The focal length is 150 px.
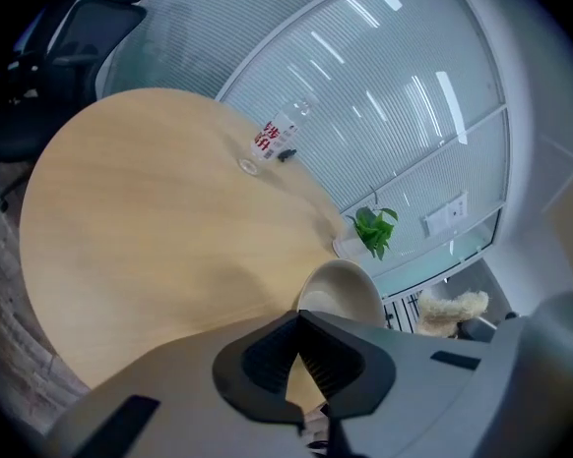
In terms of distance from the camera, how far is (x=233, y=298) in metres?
0.179

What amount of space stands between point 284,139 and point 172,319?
0.364 meters

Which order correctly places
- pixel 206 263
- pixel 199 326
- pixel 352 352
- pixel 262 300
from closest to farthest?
pixel 352 352 → pixel 199 326 → pixel 206 263 → pixel 262 300

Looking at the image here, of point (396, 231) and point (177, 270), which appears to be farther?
point (396, 231)

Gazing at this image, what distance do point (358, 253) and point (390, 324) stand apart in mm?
2485

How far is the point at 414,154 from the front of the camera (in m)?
0.714

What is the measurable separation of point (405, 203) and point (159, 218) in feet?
4.338

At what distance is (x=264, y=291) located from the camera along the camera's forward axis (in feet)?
0.710

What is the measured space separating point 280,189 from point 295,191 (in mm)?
96

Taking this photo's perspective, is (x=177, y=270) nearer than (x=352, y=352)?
No

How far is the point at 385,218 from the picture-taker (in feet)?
3.397

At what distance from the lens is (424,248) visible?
1171mm

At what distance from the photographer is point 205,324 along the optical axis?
137mm

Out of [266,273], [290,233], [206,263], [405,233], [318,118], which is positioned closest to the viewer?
[206,263]

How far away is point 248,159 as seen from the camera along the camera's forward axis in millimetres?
392

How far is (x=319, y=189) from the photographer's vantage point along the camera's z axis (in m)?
0.738

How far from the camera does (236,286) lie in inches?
7.52

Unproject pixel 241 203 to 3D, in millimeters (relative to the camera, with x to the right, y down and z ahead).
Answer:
(-88, -50, 286)

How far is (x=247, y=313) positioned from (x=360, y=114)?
3.259ft

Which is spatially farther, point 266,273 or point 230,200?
point 230,200

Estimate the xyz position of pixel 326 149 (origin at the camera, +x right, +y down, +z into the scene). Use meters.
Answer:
(0.228, -0.470, 0.804)

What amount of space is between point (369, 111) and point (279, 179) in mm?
702

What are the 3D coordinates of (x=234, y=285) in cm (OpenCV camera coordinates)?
(-7.1, 7.7, 19.0)
